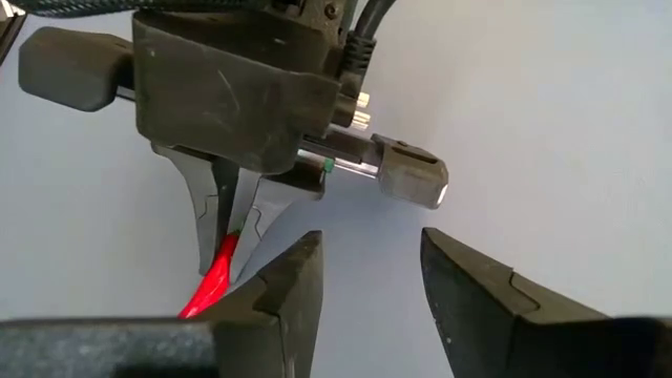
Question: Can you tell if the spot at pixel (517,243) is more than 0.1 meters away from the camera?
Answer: yes

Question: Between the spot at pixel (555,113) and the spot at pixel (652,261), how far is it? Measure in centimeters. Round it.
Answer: 10 centimeters

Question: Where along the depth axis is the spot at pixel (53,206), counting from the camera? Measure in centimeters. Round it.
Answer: 24 centimeters

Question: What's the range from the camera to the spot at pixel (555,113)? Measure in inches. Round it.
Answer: 9 inches

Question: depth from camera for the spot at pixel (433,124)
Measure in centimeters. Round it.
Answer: 23 centimeters

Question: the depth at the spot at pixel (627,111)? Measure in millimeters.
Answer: 218 millimeters

